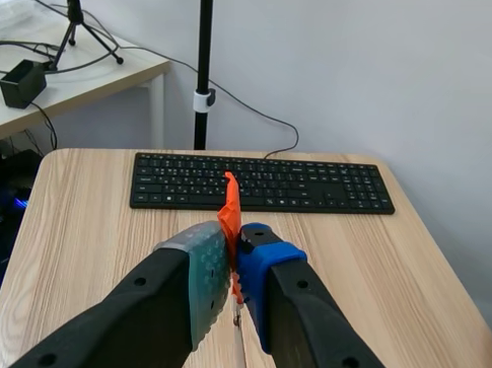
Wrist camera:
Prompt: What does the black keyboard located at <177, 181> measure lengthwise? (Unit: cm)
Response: 41.0 cm

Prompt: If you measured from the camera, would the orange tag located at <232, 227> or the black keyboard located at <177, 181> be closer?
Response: the orange tag

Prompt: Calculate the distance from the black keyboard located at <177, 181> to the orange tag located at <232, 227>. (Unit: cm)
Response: 50.0 cm

